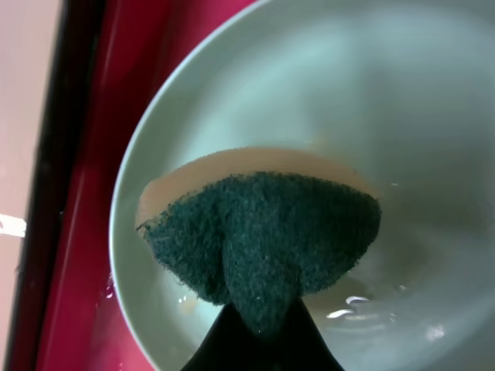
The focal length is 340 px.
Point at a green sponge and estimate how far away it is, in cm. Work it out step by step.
Location: (260, 238)
Endpoints: (195, 291), (321, 179)
Size in pixels = √((321 − 195)² + (291 − 179)²) = 169 px
Actual size ≈ 4.0 cm
Depth = focal length × actual size / size in pixels = 340 × 4.0 / 169 = 8.0 cm
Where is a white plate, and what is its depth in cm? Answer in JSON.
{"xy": [434, 91], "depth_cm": 11.7}
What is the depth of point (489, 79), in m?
0.116
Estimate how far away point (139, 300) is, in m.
0.128
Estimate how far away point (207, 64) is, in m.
0.107
